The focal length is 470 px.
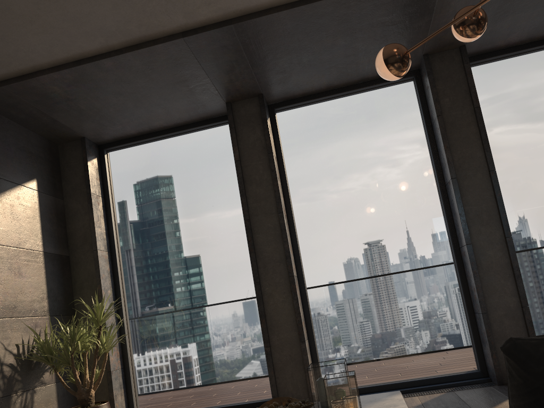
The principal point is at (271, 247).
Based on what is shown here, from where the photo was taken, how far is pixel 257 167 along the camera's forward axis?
14.9 feet

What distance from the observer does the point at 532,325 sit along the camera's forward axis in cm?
392

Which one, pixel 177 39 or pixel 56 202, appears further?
pixel 56 202

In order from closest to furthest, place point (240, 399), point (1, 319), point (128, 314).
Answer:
point (1, 319) < point (240, 399) < point (128, 314)

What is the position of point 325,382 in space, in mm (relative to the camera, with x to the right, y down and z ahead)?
(255, 642, 2217)

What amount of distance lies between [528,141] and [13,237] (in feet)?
15.5

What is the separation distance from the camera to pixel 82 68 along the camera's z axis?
12.1 ft

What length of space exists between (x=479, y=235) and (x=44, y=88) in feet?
12.7

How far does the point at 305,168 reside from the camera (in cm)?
473

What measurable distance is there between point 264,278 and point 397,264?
50.1 inches

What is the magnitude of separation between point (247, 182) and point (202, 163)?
68cm

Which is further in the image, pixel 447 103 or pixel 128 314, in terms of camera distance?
pixel 128 314

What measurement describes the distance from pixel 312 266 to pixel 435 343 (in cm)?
134

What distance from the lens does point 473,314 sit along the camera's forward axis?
4.25 metres

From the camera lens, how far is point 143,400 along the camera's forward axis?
4.75 m

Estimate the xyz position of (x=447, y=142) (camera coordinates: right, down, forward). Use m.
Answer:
(1.58, -0.94, 4.21)

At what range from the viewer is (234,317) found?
15.4 ft

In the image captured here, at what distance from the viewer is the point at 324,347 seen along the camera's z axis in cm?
449

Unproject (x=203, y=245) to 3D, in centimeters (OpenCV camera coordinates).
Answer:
(-70, -1, 482)

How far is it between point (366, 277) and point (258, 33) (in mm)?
2353

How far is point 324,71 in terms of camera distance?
4352 mm

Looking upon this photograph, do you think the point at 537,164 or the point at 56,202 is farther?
the point at 56,202

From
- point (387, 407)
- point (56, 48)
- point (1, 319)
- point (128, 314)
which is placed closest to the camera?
point (387, 407)
